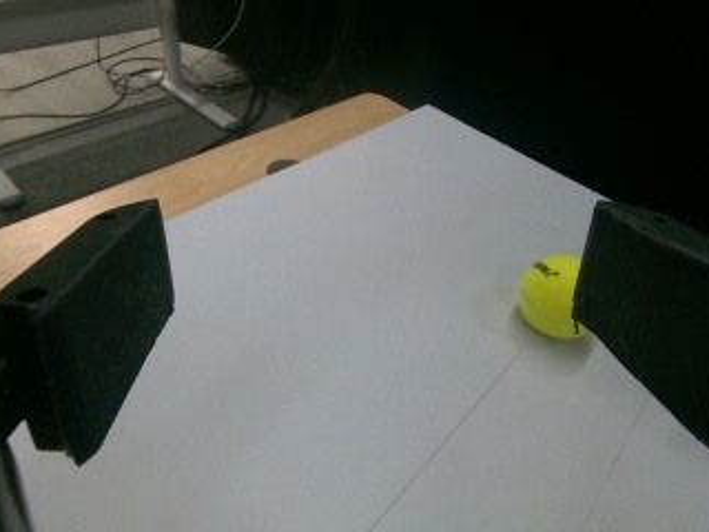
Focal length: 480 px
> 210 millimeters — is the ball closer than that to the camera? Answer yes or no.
No.
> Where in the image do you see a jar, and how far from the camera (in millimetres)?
No jar in this image.
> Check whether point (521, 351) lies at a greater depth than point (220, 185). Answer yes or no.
No.
